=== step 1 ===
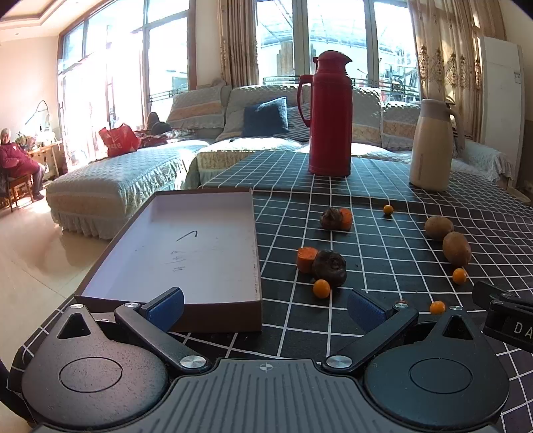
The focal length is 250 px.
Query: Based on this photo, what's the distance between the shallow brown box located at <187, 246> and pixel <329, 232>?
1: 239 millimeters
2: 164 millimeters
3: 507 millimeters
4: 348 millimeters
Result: 1: 239 millimeters
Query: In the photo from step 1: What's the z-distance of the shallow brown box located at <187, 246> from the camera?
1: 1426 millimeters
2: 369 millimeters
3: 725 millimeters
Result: 2: 369 millimeters
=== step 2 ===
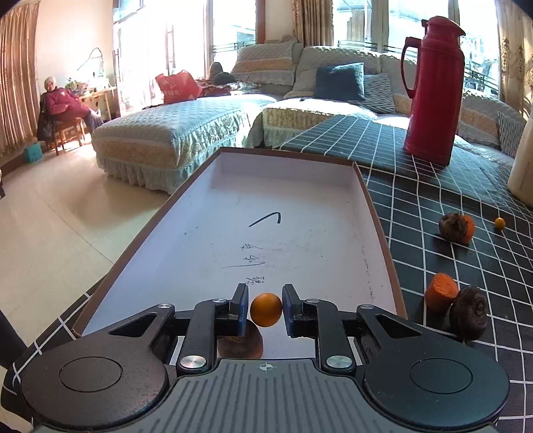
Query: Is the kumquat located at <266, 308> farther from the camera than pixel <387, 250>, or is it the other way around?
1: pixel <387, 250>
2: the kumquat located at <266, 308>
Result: 1: pixel <387, 250>
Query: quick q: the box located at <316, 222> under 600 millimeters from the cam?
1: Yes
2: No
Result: 1: Yes
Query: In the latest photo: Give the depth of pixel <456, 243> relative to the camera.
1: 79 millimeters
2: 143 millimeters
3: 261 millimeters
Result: 3: 261 millimeters
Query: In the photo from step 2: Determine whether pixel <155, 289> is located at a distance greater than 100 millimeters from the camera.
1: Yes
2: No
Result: 1: Yes
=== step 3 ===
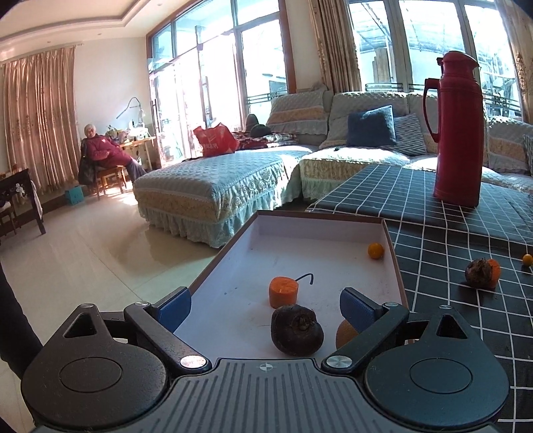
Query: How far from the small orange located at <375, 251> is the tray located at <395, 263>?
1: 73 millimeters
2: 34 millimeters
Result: 1: 73 millimeters
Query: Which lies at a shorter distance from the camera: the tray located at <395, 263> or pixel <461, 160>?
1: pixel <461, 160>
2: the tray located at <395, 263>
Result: 2: the tray located at <395, 263>
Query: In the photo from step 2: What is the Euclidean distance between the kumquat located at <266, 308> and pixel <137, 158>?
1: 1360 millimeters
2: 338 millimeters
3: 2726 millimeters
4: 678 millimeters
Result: 1: 1360 millimeters
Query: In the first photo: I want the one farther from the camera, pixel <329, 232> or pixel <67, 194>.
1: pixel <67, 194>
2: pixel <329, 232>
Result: 1: pixel <67, 194>
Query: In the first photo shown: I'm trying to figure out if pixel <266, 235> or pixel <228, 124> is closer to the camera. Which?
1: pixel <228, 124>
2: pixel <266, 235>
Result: 2: pixel <266, 235>
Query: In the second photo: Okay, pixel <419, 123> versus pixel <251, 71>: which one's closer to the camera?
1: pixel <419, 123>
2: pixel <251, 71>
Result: 1: pixel <419, 123>
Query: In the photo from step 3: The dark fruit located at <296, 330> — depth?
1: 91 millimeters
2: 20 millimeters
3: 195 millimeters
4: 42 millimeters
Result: 3: 195 millimeters
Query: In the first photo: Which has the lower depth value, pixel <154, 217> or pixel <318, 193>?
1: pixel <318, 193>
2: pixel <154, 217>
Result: 2: pixel <154, 217>
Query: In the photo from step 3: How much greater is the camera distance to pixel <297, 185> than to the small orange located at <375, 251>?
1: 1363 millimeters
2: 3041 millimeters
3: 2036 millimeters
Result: 1: 1363 millimeters
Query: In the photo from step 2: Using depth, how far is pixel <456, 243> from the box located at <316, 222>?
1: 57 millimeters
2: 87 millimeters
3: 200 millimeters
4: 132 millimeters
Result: 3: 200 millimeters
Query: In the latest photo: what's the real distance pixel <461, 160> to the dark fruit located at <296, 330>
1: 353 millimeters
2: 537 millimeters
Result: 2: 537 millimeters
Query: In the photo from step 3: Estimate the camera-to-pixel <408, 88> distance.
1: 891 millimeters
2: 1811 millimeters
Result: 2: 1811 millimeters
